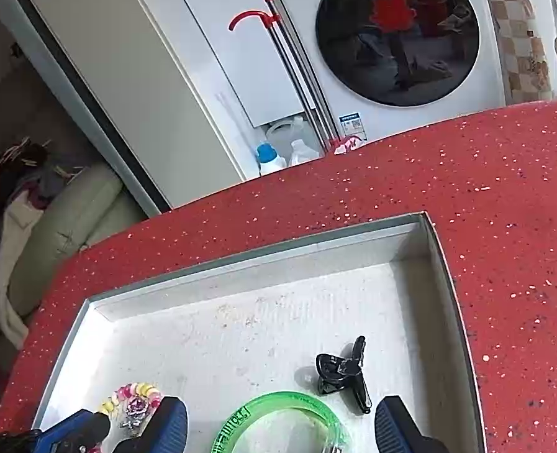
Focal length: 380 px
From the camera's point of view, is the point at x=456, y=389 or the point at x=200, y=63 farther away? Answer: the point at x=200, y=63
Looking at this photo, what's the depth of the point at x=112, y=191? Answer in cm. Answer: approximately 107.8 cm
Based on this photo, what's the distance between the point at x=200, y=63 and the point at x=529, y=112? Answer in cm. Answer: approximately 92.4 cm
What's the distance from my viewpoint to the point at x=529, y=112? Answer in cm. Answer: approximately 32.5 cm
